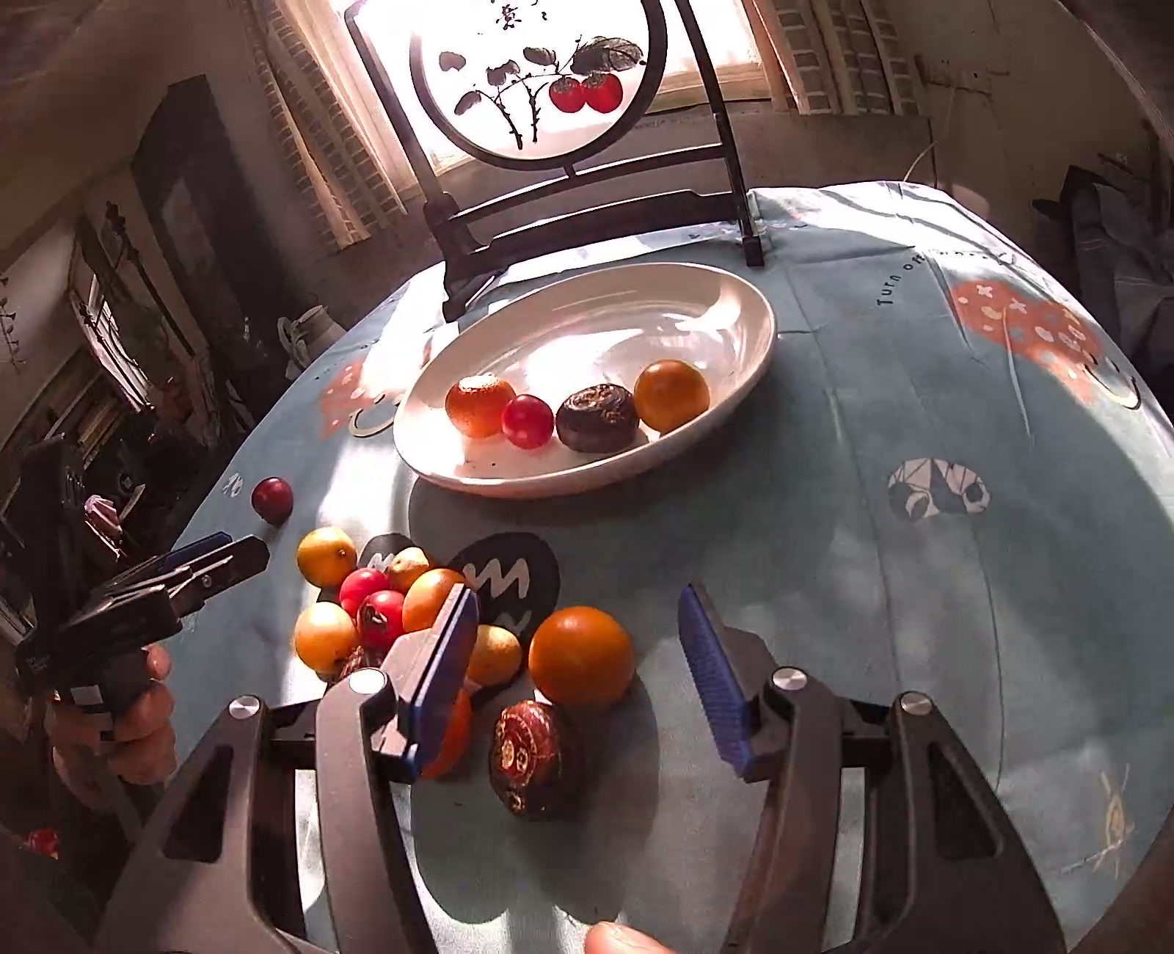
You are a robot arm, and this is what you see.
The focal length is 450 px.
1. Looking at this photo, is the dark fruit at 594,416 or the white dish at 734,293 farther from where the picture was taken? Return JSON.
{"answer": "white dish"}
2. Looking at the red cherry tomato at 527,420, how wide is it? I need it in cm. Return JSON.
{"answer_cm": 3.1}
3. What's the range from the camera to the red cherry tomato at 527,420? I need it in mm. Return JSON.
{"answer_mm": 246}
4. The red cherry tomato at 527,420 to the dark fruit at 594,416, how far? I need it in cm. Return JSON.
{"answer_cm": 4.3}
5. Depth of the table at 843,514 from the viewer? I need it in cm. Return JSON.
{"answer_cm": 17.1}
